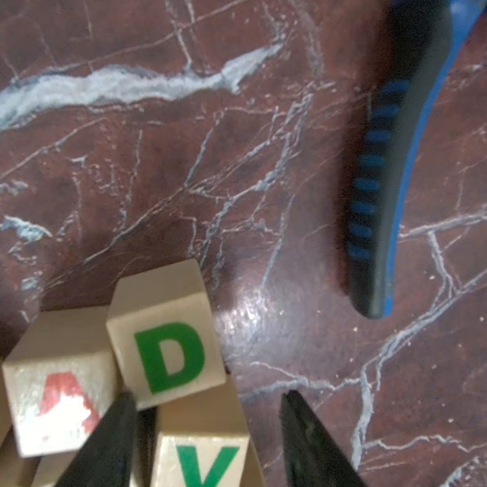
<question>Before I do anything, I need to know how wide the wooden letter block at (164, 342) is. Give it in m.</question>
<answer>0.029</answer>
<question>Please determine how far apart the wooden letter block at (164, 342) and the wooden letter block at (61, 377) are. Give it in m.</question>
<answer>0.030</answer>
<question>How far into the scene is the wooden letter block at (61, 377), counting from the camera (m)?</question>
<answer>0.090</answer>
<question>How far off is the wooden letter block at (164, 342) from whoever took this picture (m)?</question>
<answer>0.092</answer>
